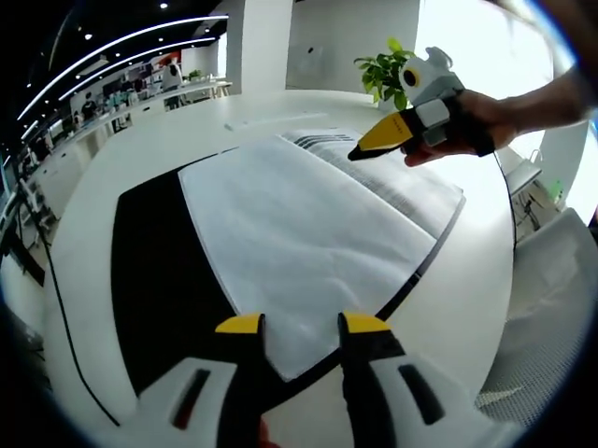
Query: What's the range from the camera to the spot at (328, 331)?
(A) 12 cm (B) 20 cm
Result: A
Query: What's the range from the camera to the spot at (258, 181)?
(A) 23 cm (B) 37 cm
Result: A
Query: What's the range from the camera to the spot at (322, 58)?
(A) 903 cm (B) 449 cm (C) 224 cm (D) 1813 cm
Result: C
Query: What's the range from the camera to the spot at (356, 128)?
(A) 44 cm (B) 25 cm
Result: A
